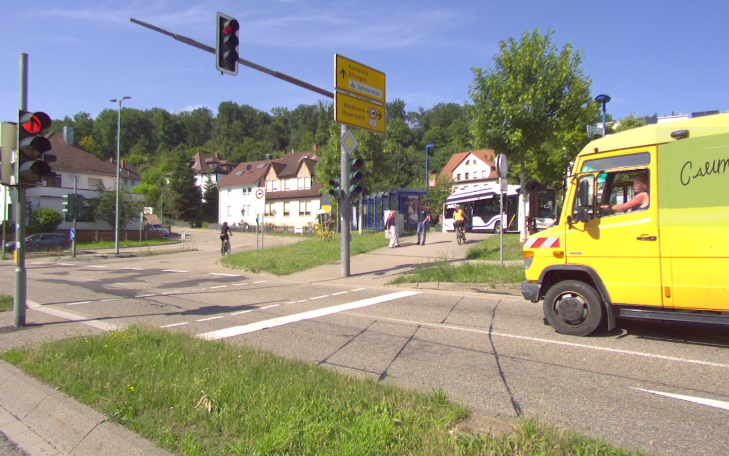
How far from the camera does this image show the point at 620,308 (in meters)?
6.43

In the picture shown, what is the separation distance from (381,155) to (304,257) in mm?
8740

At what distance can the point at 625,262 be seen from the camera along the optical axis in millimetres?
5992

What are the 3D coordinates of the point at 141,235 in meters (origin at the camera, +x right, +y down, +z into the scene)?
(-24.29, 0.82, 49.81)

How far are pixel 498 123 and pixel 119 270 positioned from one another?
18.0m

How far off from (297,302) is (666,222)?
702 centimetres

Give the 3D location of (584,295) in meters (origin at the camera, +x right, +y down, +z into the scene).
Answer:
(2.88, 0.86, 6.26)

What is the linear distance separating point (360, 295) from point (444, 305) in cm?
242

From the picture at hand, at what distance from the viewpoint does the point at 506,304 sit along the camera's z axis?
9.31 meters

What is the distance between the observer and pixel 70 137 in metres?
51.3

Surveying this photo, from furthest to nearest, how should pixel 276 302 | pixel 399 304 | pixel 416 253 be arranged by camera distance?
pixel 416 253 → pixel 276 302 → pixel 399 304

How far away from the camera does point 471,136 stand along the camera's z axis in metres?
17.3

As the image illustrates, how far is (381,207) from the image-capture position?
31.6m

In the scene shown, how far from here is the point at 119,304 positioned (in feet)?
33.7

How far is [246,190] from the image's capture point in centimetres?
6666

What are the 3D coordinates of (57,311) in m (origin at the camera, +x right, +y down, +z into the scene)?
(-6.25, 1.65, 9.25)

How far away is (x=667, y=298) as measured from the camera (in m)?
5.75

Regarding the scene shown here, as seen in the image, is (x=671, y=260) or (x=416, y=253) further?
(x=416, y=253)

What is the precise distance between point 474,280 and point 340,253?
10.1 meters

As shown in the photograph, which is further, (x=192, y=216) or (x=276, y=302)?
(x=192, y=216)

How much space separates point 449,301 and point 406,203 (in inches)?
761

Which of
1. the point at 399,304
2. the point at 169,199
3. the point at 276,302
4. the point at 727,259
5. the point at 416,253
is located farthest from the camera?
the point at 169,199

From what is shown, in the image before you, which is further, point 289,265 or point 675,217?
point 289,265
